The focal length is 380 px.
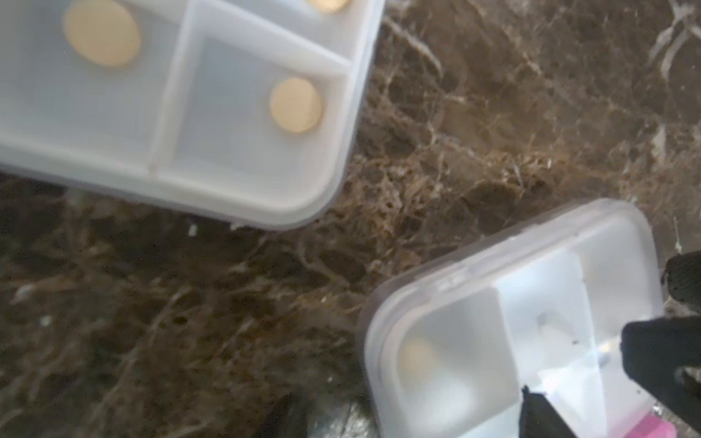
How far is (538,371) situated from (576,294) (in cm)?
2.3

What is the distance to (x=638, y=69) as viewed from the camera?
0.125 meters

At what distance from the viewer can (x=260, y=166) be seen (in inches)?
3.49

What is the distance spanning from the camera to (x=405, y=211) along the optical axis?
10.6 cm

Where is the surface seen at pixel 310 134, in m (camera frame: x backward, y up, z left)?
(-0.089, 0.018, 0.008)

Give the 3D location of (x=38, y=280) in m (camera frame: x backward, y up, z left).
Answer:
(-0.086, -0.011, 0.060)

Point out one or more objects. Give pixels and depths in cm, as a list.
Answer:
- white pillbox [464,332]: 9.2 cm

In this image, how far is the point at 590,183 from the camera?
12.4 centimetres

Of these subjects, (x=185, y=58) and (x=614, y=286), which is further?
(x=614, y=286)

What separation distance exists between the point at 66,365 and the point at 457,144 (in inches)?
4.04

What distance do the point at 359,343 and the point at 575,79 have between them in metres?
0.106

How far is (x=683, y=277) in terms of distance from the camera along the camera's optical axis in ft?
0.395

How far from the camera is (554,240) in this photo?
0.098 meters

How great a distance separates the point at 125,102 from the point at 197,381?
59mm

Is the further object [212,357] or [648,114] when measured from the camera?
[648,114]

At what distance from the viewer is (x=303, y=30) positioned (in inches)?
3.47

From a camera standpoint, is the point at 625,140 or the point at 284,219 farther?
the point at 625,140

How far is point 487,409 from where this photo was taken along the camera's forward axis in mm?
96
